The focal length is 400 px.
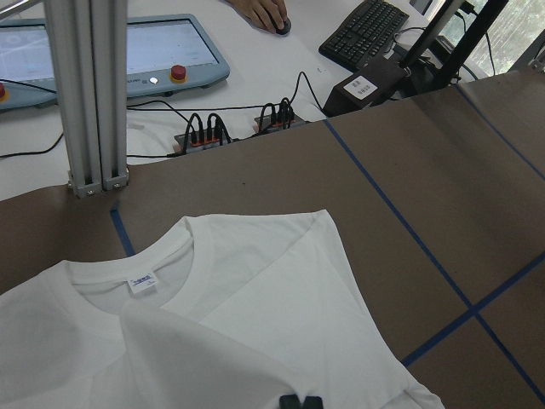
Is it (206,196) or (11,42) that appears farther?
(11,42)

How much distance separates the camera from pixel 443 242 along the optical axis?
25.01 inches

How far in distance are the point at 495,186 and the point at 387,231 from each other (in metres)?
0.29

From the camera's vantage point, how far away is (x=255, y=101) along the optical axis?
2.731ft

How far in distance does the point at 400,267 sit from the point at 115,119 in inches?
17.01

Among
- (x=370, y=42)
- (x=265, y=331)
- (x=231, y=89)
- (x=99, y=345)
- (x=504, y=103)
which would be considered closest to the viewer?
(x=99, y=345)

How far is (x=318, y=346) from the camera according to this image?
47.9cm

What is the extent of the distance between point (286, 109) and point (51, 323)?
556mm

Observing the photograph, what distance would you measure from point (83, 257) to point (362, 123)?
1.748 feet

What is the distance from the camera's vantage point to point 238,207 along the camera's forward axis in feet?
1.86

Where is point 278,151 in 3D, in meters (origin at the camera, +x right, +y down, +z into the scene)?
(0.010, -0.091, 0.651)

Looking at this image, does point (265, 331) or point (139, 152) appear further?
point (139, 152)

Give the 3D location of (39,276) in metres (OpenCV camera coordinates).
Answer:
(-0.258, 0.077, 0.437)

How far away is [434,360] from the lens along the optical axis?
0.51 m

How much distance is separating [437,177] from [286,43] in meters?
0.52

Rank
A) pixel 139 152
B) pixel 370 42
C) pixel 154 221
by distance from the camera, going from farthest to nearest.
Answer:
1. pixel 370 42
2. pixel 139 152
3. pixel 154 221

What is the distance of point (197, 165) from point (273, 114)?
0.25 meters

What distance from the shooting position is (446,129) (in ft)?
2.69

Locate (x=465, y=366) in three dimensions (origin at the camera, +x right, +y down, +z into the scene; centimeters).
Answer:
(25.2, 21.0, 51.8)

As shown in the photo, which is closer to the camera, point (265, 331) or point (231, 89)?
point (265, 331)

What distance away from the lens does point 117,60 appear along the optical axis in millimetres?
377

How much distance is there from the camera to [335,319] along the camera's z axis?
1.660 ft

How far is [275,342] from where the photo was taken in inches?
18.37
